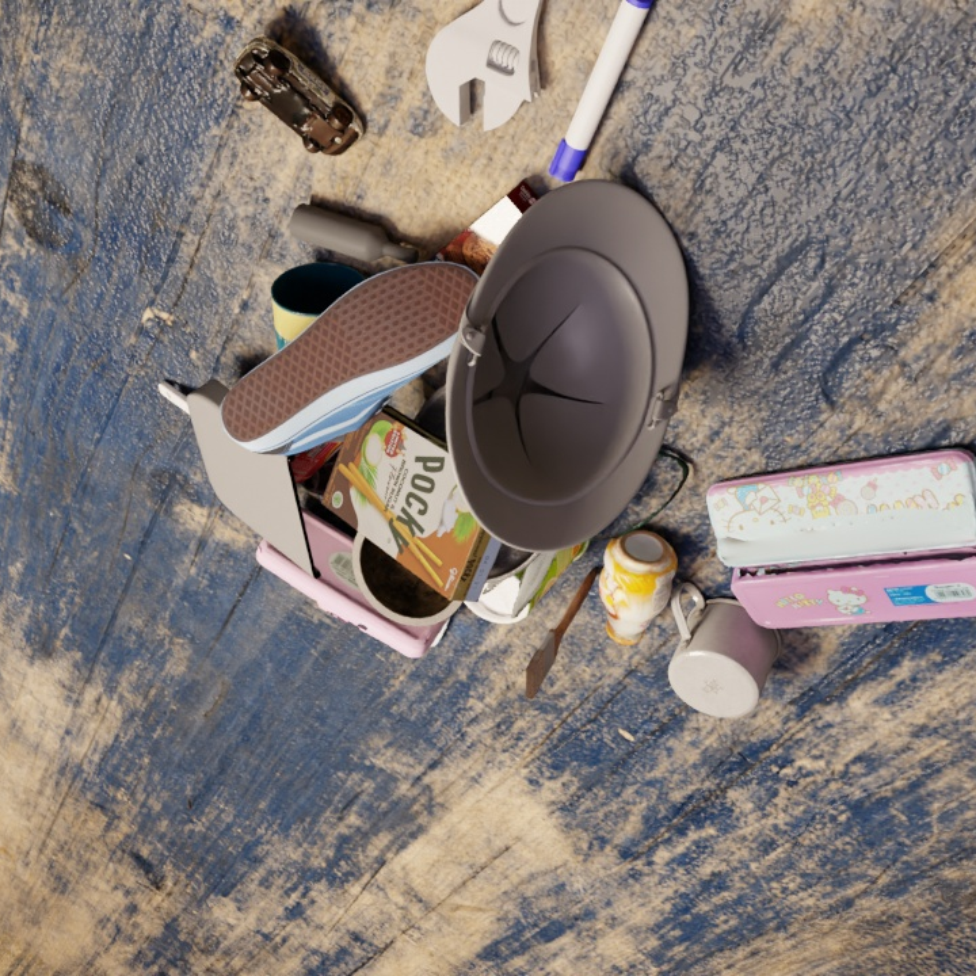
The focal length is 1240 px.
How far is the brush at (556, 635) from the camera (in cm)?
110.1
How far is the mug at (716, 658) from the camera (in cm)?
108.3
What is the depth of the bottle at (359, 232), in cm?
103.3
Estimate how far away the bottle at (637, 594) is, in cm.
109.4
